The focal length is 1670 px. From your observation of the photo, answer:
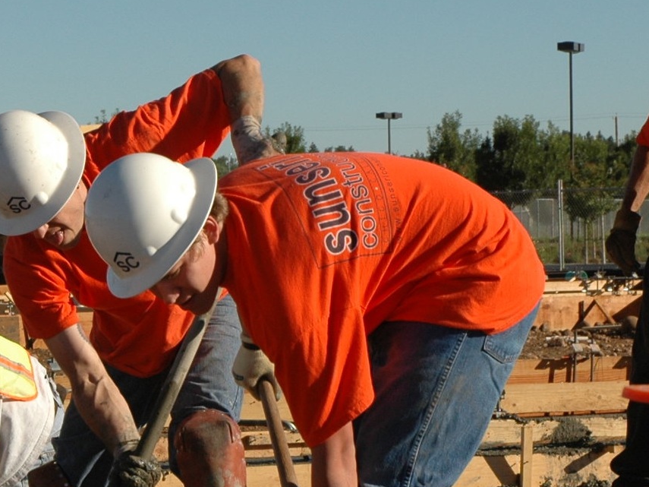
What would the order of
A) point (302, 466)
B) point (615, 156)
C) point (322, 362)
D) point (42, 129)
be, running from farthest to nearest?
point (615, 156) → point (302, 466) → point (42, 129) → point (322, 362)

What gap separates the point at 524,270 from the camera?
399 centimetres

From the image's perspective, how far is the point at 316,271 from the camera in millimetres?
3423

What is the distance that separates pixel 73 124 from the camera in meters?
4.79

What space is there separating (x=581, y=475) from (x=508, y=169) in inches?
1606

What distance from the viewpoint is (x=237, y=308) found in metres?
3.79

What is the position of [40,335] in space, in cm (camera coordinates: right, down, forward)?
(-76, 25, 444)

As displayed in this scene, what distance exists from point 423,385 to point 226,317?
1005mm

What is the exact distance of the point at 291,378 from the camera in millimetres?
3420

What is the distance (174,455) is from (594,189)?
3524cm

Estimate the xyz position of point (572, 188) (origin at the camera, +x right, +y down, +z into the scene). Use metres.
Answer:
(6.04, -1.34, 42.01)

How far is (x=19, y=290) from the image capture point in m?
4.47

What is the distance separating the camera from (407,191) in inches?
148

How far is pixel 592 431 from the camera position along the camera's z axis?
7.97 m

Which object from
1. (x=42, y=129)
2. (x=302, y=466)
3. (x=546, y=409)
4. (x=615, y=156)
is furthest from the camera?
(x=615, y=156)

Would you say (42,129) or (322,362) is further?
(42,129)

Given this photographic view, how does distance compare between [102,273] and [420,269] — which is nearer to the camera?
[420,269]

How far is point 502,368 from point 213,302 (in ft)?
2.46

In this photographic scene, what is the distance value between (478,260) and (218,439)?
989 millimetres

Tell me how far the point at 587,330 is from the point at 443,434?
11.6m

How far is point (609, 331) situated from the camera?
15230 millimetres

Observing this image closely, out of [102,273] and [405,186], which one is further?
[102,273]

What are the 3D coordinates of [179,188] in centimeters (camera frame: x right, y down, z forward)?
(-30, -11, 347)
